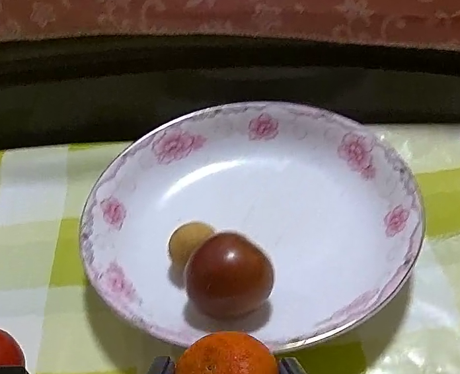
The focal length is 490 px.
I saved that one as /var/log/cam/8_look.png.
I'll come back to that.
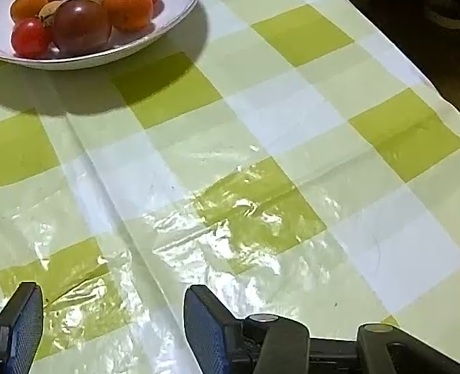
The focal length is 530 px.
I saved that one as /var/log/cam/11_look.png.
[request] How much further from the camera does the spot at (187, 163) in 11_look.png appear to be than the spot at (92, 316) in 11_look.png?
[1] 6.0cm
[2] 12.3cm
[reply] 1
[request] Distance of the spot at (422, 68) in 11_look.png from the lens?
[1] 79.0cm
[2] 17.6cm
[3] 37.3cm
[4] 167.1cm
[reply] 1
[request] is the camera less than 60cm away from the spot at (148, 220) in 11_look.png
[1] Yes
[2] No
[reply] 1
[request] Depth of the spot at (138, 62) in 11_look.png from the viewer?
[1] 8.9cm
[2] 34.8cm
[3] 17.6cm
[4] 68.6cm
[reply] 2
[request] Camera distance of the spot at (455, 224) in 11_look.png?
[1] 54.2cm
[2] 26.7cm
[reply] 2
